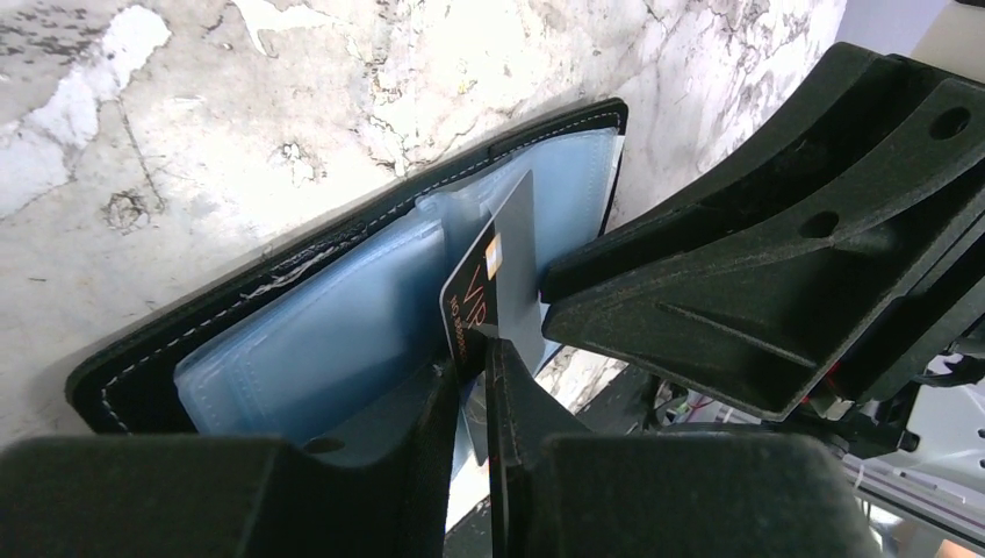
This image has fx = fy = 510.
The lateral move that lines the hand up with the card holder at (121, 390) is 5 centimetres left.
